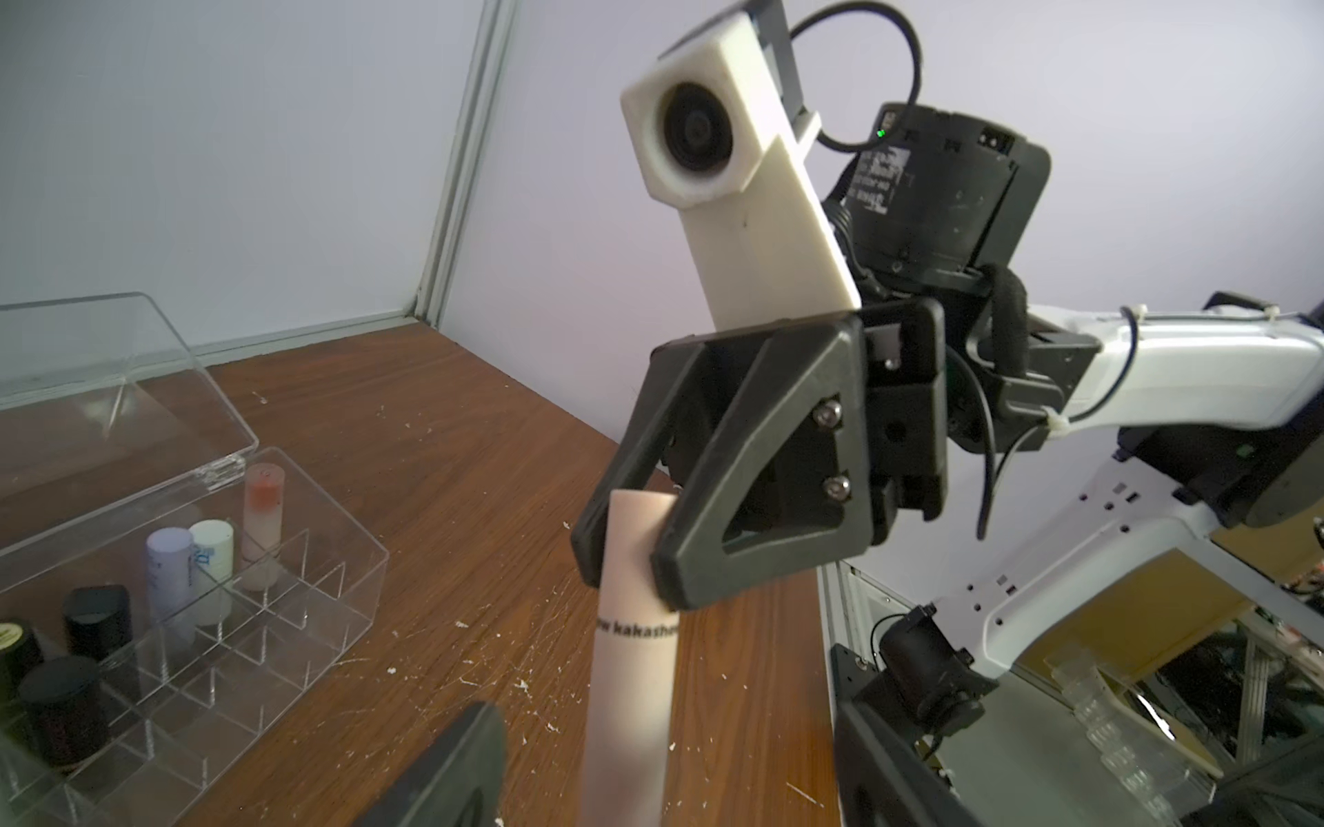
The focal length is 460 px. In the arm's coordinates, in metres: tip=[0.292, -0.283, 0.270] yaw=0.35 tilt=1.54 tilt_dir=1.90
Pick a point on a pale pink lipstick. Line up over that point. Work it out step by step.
Pale pink lipstick: pixel (635, 688)
Where the gripper would land: (653, 728)
Offset right in the picture: about -0.006 m
Offset up in the picture: about 0.003 m
Picture right, in the arm's axes = (cos(yaw), sin(yaw)) = (cos(0.35), sin(0.35)) = (0.939, 0.343)
Picture up, in the arm's axes = (-sin(yaw), cos(yaw)) = (-0.343, 0.939)
Move = offset right * picture right + offset up * picture up = -0.006 * (0.939, 0.343) + 0.003 * (-0.343, 0.939) = (-0.007, 0.001) m
Goal = tip + move = (0.292, -0.283) + (-0.007, 0.001) = (0.285, -0.282) m
Distance to move = sqrt((-0.007)^2 + 0.001^2) = 0.007 m
Lined up before the move (within 0.02 m)? 0.007 < 0.02, so yes
